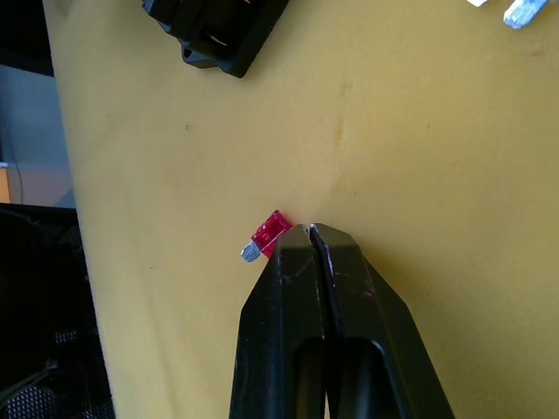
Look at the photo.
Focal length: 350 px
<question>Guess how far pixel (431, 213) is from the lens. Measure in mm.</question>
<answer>91 millimetres</answer>
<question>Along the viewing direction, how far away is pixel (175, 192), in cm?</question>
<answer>17.0 centimetres</answer>
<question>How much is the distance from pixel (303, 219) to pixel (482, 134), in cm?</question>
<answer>5.8 centimetres</answer>
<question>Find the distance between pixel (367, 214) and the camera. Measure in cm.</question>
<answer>10.3 centimetres</answer>
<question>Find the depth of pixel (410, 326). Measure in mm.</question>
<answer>65 millimetres</answer>
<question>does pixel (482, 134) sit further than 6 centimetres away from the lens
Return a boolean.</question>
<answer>True</answer>
